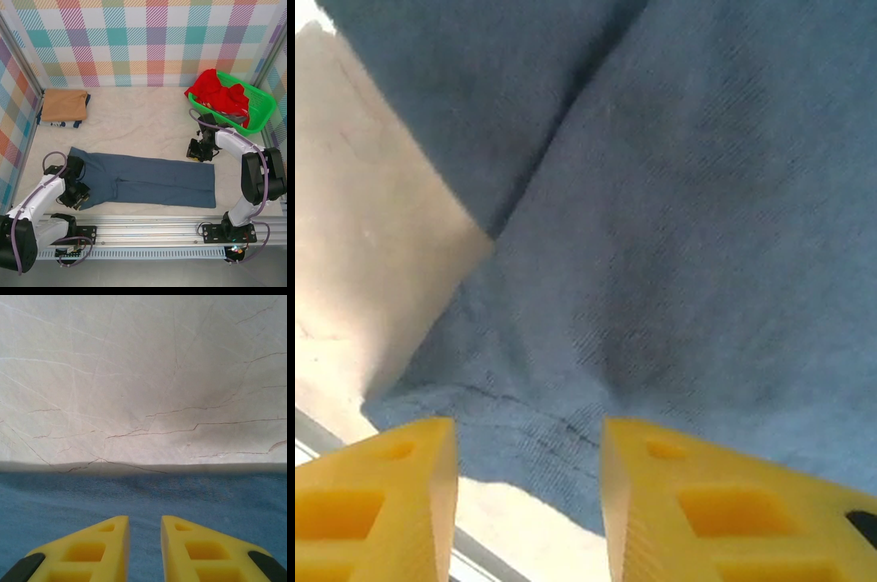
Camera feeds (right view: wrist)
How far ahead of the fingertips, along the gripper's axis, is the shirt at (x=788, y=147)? I'd say 1.6 cm.
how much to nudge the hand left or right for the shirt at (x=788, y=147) About 3.7 cm to the right, I think.
